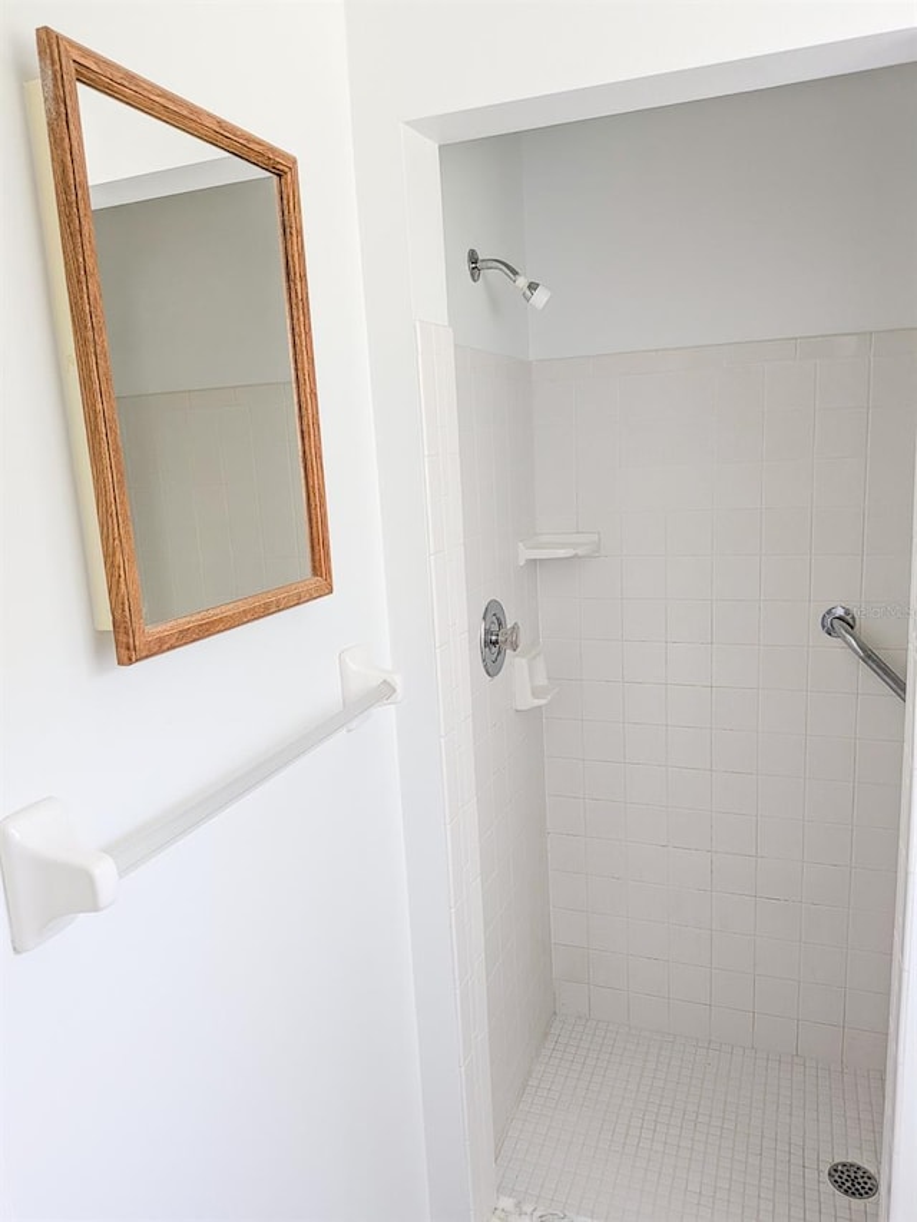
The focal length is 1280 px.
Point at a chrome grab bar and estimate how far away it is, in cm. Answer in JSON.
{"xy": [863, 652], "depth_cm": 262.7}
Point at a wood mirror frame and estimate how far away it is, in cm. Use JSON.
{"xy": [98, 354], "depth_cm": 139.5}
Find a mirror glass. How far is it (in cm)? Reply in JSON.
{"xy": [195, 360], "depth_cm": 158.9}
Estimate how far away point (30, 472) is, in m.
1.381
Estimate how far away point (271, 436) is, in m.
1.724
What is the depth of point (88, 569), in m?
1.439
